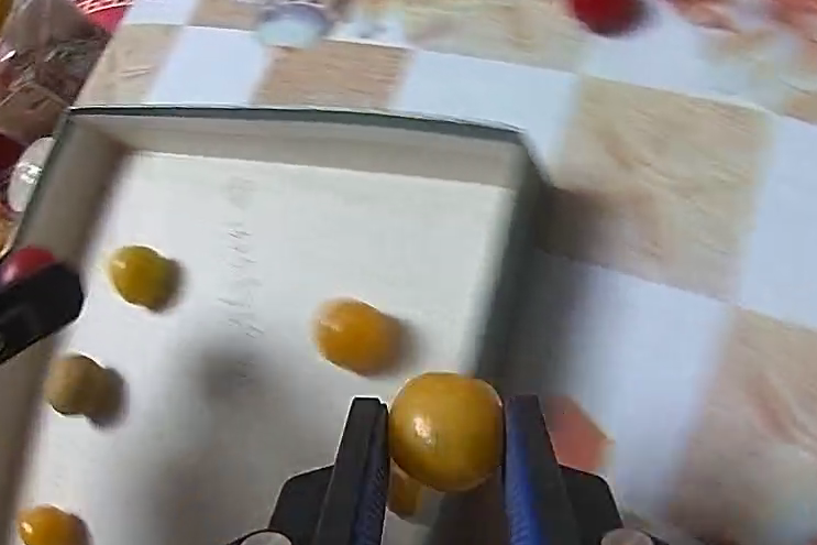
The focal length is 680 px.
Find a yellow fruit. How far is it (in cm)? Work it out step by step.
Location: (448, 424)
Edge pixels: (445, 373), (445, 491)
Span in the image = 491 - 373 = 118 px
Physical span: about 2.0 cm
Distance = focal length * physical span / span in the image = 680 * 2.0 / 118 = 11.5 cm
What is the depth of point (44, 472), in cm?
24.1
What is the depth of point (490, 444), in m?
0.11
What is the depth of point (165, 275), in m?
0.25
